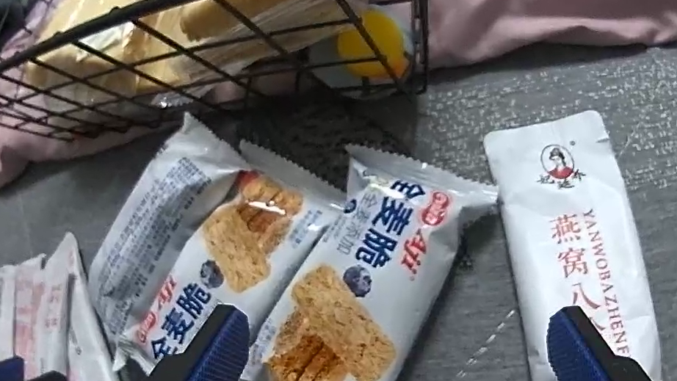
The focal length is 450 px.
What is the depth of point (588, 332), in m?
0.098
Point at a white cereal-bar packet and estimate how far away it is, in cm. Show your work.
Location: (332, 347)
Edges: (297, 273), (418, 333)
Size in the image = √((418 - 297)² + (333 - 273)²) = 135 px
True size ≈ 5.0 cm
Depth = focal length × true size / size in the image = 450 × 5.0 / 135 = 16.7 cm
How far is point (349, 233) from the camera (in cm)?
16.4
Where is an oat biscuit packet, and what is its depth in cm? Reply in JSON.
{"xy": [250, 244], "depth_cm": 18.3}
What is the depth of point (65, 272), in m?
0.223
